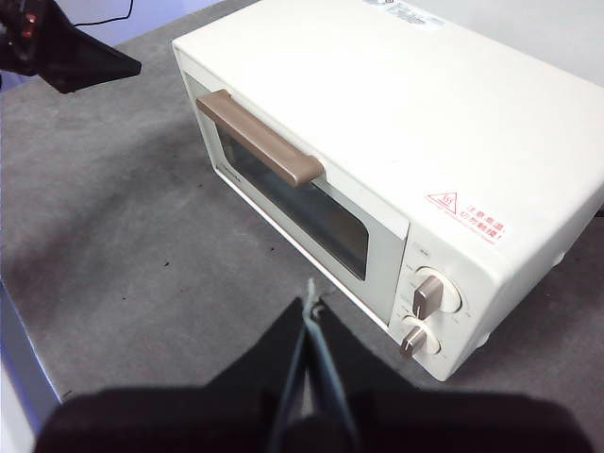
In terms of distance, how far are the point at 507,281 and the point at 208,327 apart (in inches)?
12.05

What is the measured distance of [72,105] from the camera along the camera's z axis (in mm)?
694

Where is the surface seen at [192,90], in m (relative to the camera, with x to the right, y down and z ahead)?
(-0.121, -0.140, 0.443)

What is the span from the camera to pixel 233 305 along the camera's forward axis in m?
0.456

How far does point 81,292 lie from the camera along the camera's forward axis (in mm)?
476

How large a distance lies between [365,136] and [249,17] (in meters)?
0.212

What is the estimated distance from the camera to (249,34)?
411mm

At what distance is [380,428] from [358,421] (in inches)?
0.60

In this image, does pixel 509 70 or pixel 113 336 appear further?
pixel 113 336

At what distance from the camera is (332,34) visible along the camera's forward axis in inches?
15.83

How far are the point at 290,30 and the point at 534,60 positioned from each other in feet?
0.720

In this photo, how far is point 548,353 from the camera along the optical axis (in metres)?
0.411

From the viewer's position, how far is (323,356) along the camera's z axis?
95 millimetres

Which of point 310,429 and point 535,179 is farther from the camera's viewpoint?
point 535,179

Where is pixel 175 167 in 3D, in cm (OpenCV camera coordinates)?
(-18.7, -8.0, 59.4)

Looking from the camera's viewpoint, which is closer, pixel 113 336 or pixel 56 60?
pixel 56 60

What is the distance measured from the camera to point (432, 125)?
0.314 meters

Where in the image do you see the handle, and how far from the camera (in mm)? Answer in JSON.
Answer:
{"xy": [260, 137], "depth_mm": 337}
